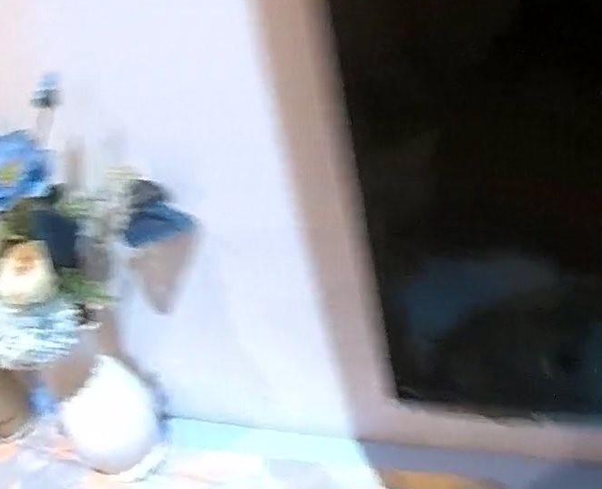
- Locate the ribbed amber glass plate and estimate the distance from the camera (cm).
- This photo doesn't show any ribbed amber glass plate.
- Is the distance from the camera to the spot at [596, 270] smaller than the distance from the camera to the spot at [188, 319]? Write 1 for yes and 0 for no.
- 1
- farther from camera: the spot at [18, 13] or the spot at [272, 389]? Tell me briefly.
- the spot at [272, 389]
- At which pixel can you see the white vase, and how far away, in cm?
- [109, 415], 47 centimetres
